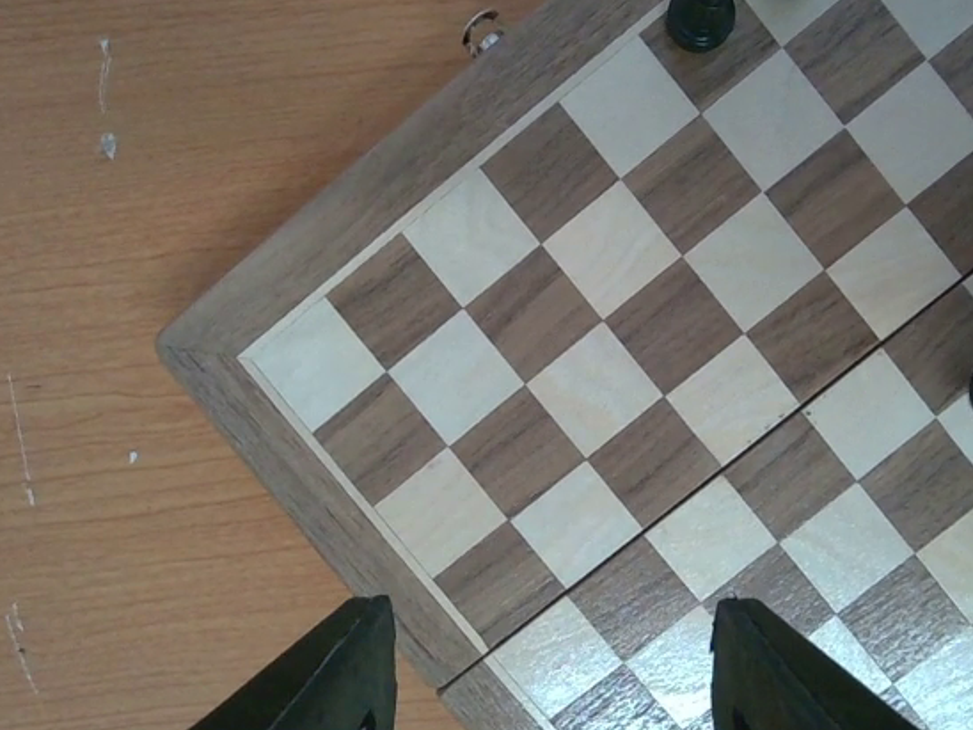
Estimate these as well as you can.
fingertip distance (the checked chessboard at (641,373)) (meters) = 0.126
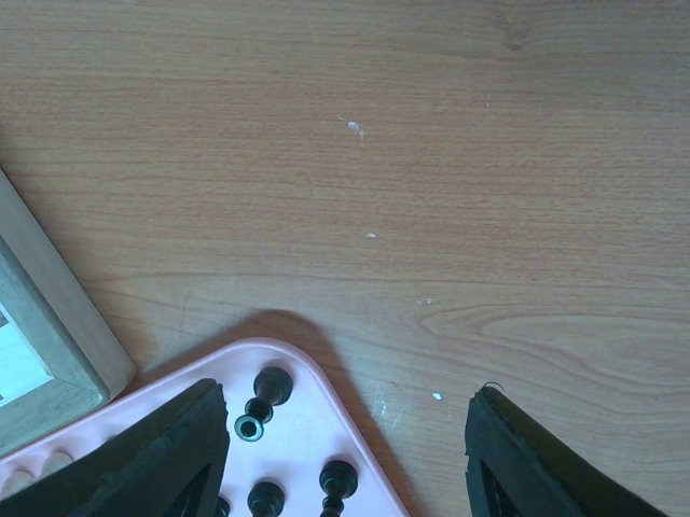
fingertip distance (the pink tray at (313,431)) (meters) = 0.129
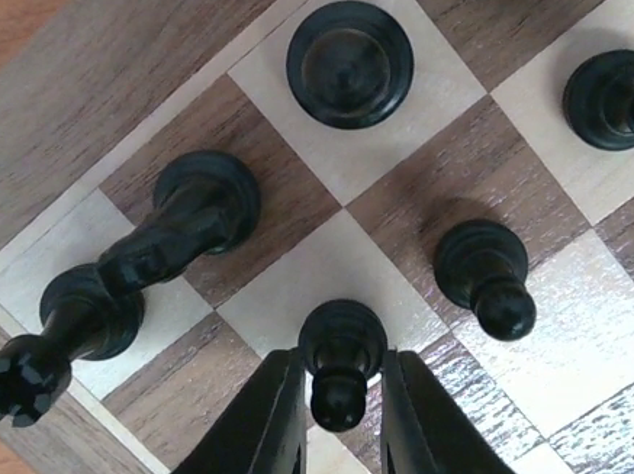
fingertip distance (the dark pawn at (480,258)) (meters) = 0.031
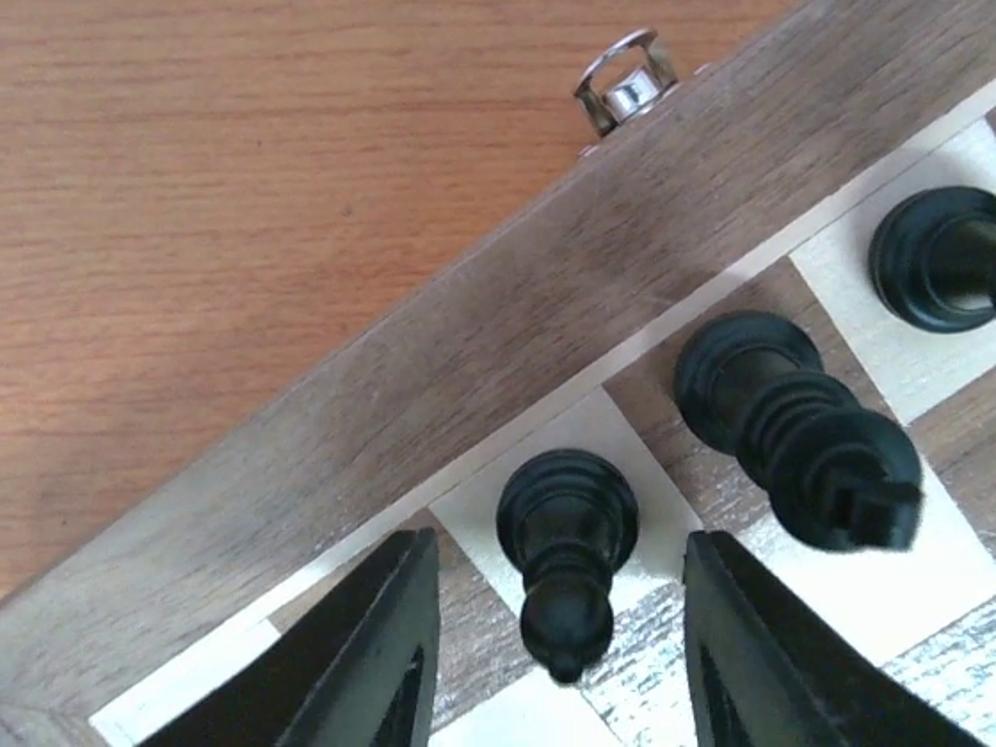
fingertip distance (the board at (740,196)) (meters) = 0.056
